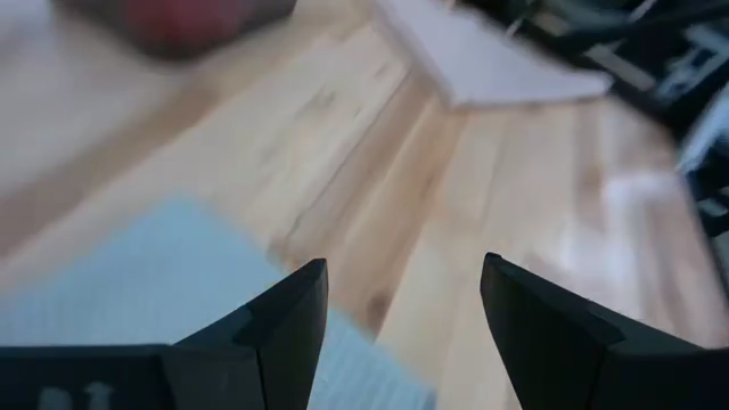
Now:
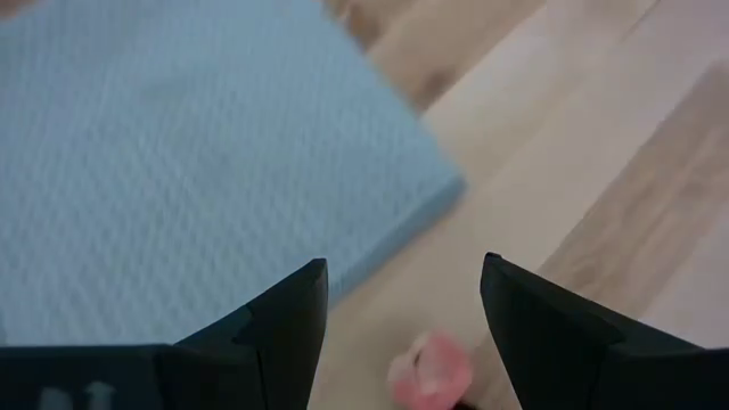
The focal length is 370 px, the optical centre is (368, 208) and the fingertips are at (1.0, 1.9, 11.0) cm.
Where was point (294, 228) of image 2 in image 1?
out of view
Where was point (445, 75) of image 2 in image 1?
[382, 298]
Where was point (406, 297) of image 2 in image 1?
out of view
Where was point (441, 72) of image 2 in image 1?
[378, 296]
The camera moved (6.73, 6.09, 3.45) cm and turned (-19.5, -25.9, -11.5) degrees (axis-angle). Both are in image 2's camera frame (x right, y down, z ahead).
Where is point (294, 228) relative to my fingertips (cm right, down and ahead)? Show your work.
Match in image 1: out of view, so can't triangulate
Depth by eye ~ 15.2 cm
Right of the camera = (x - centre x) * depth / focal length = (294 - 368) * 15.2 / 370 = -3.0 cm
Down from the camera = (y - centre y) * depth / focal length = (228 - 208) * 15.2 / 370 = 0.8 cm
From the fingertips = (right, down, depth) - fingertips = (-3.0, 0.8, 15.2) - (1.0, 1.9, 11.0) = (-4.0, -1.1, 4.2) cm
Is that point where the fingertips would close? no
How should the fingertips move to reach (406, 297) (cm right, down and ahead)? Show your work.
Match in image 1: out of view, so can't triangulate
Depth by eye ~ 15.7 cm
Right of the camera = (x - centre x) * depth / focal length = (406 - 368) * 15.7 / 370 = 1.6 cm
Down from the camera = (y - centre y) * depth / focal length = (297 - 208) * 15.7 / 370 = 3.8 cm
From the fingertips = (right, down, depth) - fingertips = (1.6, 3.8, 15.7) - (1.0, 1.9, 11.0) = (0.6, 1.9, 4.7) cm
Is that point where the fingertips would close? no
